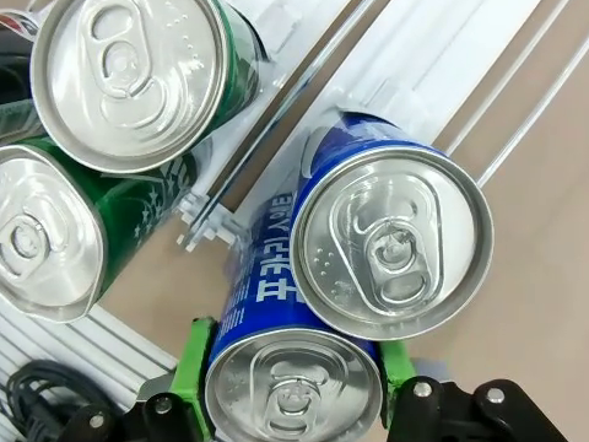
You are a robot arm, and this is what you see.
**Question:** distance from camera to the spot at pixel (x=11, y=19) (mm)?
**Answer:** 138 millimeters

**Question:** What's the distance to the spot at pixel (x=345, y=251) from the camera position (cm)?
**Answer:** 10.3 centimeters

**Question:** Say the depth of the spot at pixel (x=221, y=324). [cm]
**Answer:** 12.3 centimeters

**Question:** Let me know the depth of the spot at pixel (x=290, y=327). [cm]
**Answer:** 10.7 centimeters

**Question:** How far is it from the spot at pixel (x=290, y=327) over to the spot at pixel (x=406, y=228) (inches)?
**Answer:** 1.4 inches

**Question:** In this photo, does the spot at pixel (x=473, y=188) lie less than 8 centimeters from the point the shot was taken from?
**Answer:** no

